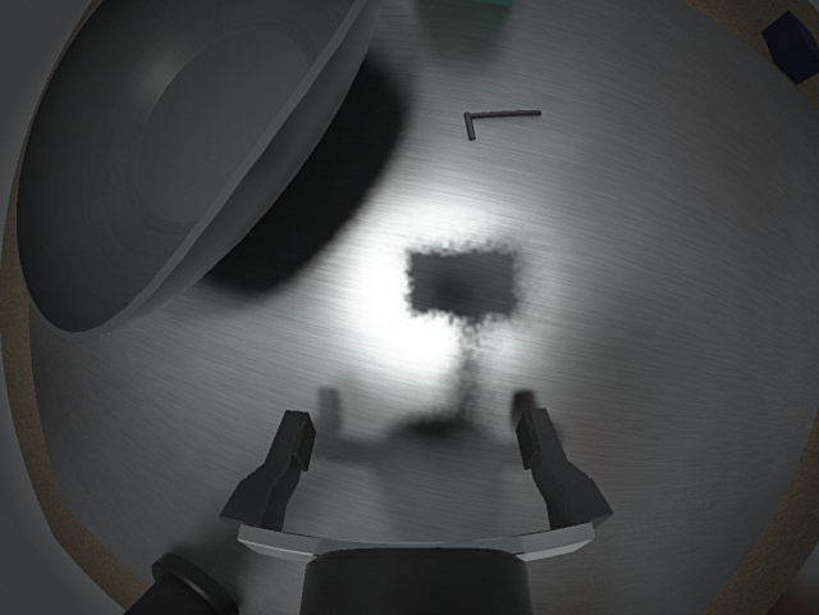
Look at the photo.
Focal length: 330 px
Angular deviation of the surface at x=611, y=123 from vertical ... 90 deg
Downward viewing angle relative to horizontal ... 83 deg
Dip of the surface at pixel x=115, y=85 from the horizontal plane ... 49 deg
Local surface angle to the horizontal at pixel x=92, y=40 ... 74 deg
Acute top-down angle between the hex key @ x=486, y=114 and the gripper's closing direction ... 6 deg
